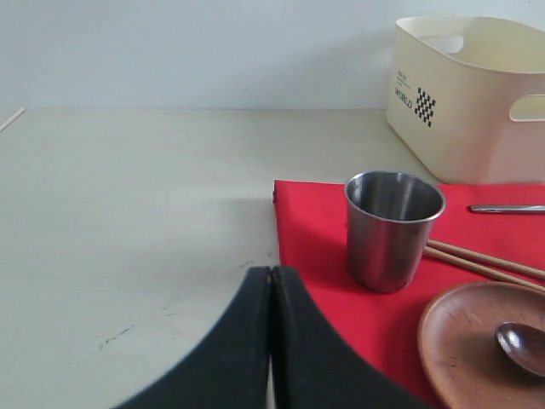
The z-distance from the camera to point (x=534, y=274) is 35.8 centimeters.
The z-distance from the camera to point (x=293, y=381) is 6.7 centimeters.
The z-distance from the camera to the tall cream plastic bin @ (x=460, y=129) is 45.0 centimeters.
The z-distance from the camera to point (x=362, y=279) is 34.0 centimeters.
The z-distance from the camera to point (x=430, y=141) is 50.1 centimeters.
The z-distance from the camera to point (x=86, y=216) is 43.2 centimeters.
